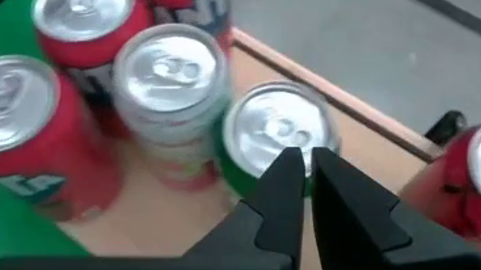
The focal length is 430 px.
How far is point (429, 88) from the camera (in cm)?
140.1
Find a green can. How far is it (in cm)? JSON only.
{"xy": [277, 131], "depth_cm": 20.4}
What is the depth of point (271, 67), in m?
0.402
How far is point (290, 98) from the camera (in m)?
0.215
